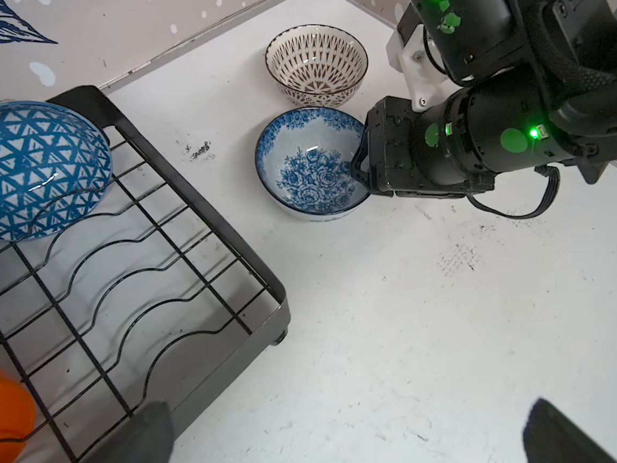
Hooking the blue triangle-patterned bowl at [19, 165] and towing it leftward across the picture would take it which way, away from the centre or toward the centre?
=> away from the centre
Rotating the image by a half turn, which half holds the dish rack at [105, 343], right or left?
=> right
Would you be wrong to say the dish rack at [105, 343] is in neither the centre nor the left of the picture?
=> yes
